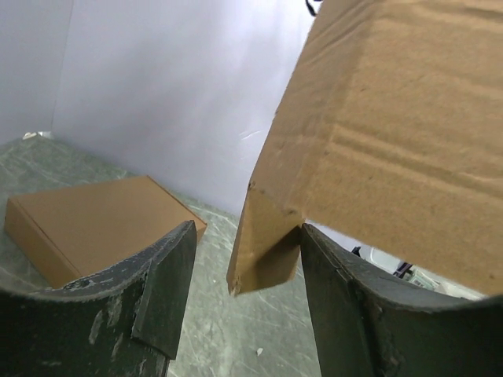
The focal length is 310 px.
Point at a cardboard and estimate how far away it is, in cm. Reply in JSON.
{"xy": [75, 231], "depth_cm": 43.9}
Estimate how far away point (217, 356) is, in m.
0.439
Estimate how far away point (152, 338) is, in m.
0.088
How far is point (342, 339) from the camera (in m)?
0.084
